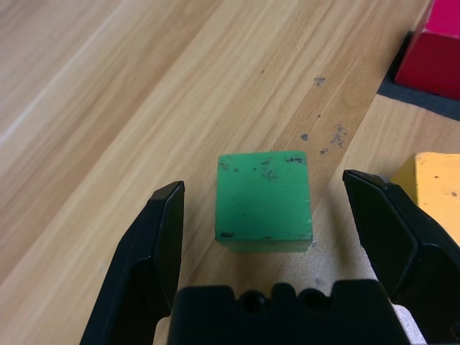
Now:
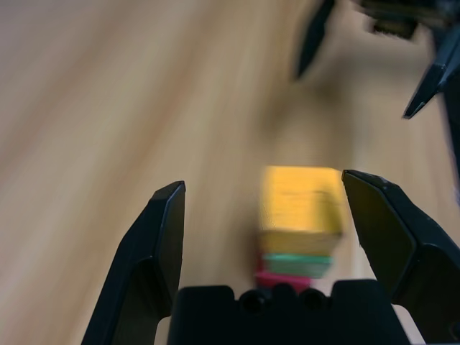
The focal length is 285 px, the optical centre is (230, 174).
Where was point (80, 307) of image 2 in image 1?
[164, 76]
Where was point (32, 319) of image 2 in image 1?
[114, 78]
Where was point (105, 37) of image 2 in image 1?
out of view
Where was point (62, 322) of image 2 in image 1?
[144, 86]
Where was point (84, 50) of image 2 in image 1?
out of view
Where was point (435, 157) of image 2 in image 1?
out of view
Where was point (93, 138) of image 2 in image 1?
out of view
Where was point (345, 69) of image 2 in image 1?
out of view
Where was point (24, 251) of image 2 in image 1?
[111, 17]
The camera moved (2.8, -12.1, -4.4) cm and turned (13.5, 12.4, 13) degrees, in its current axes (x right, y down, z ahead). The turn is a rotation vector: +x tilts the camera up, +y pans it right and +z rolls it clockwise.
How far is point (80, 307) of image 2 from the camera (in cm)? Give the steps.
Same point in image 1: (164, 76)
Lens distortion: small
With the camera's turn undone = (164, 76) rotated by (-13.5, -12.4, -13) degrees = (85, 166)
Disparity in y = 166 - 307 = -141 px
Pixels from centre = 166 - 174 = -8 px
Depth = (focal length × move down - pixels from centre × move ahead) / disparity = (285 × (-12.1) - (-8) × (-4.4)) / (-141) = (-3448.5 - 35.2) / (-141) = -3483.7 / (-141) = 24.7 cm
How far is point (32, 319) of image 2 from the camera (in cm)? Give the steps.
Same point in image 1: (114, 78)
Lens distortion: small
With the camera's turn undone = (114, 78) rotated by (-13.5, -12.4, -13) degrees = (28, 179)
Disparity in y = 179 - 319 = -140 px
Pixels from centre = 179 - 174 = 5 px
Depth = (focal length × move down - pixels from centre × move ahead) / disparity = (285 × (-12.1) - 5 × (-4.4)) / (-140) = (-3448.5 - (-22)) / (-140) = -3426.5 / (-140) = 24.5 cm
